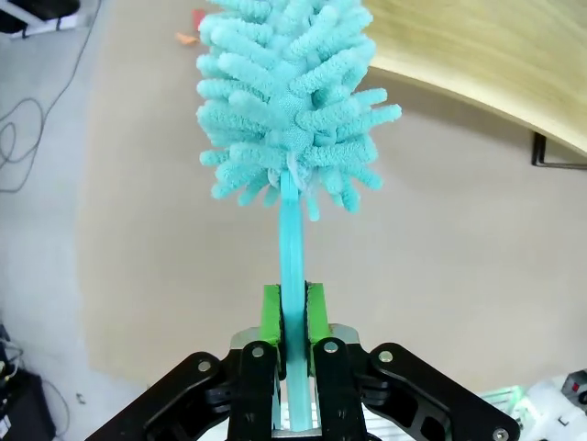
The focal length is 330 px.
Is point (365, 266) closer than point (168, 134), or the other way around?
point (168, 134)

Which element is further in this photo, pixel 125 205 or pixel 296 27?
pixel 125 205

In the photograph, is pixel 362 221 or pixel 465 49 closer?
pixel 465 49

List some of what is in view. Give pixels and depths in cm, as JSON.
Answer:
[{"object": "teal duster", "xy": [289, 109], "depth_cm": 11.4}]

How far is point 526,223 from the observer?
41.3 centimetres

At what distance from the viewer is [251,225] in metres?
0.382

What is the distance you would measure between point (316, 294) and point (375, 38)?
17.9cm

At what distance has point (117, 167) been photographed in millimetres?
356

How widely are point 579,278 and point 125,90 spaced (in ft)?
2.561

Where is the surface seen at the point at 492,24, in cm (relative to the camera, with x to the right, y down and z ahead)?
(16.6, -16.7, 20.6)

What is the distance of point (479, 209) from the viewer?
402mm

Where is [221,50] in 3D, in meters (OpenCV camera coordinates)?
(-0.027, -0.064, 0.109)

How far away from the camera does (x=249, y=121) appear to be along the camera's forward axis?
11.4 cm

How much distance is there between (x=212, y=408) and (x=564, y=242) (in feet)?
1.920

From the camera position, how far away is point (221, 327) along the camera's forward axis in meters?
0.402

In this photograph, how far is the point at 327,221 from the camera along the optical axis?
38.8 cm

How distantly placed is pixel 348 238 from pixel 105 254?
30.6 cm

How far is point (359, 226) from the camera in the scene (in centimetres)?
39.2
